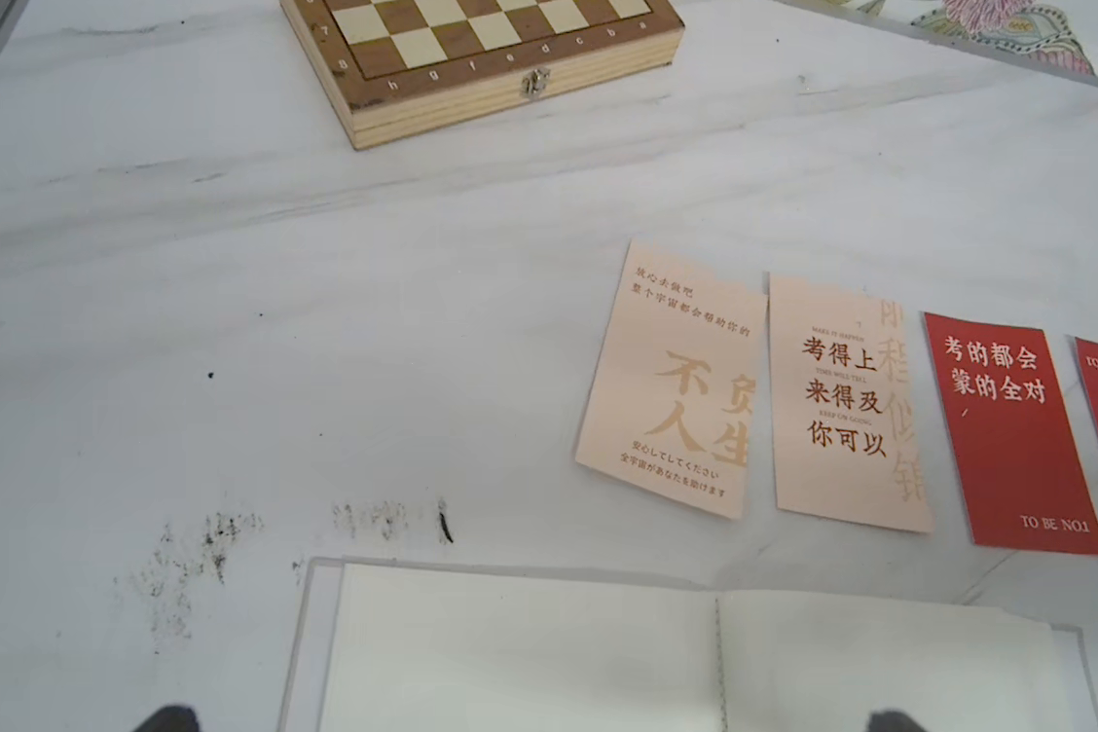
How far is it from the card at (848, 463) over to the checkered wooden chessboard box at (446, 25)? Answer in m.
0.340
